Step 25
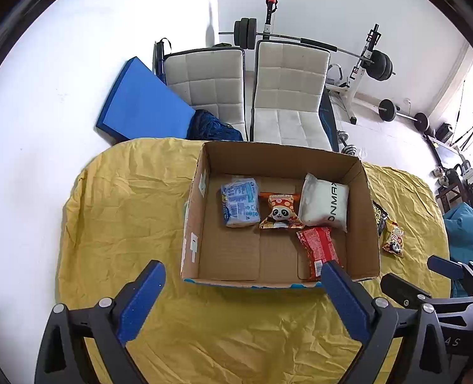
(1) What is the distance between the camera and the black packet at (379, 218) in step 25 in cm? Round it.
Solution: 39 cm.
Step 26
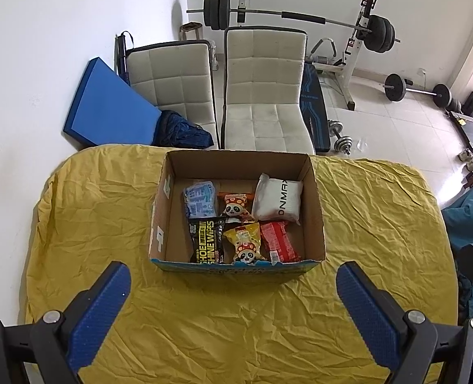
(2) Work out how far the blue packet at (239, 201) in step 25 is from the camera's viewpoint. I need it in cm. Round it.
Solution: Roughly 38 cm.
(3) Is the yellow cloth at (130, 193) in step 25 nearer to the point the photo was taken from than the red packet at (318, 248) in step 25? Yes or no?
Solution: No.
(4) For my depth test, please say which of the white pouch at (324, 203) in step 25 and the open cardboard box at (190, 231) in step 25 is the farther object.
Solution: The white pouch, by depth.
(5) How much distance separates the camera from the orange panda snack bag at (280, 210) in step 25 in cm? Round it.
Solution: It's roughly 36 cm from the lens.
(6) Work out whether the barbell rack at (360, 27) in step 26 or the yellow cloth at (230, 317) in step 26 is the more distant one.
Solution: Probably the barbell rack.
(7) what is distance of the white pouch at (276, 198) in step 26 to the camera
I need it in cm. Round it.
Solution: 56 cm or so.
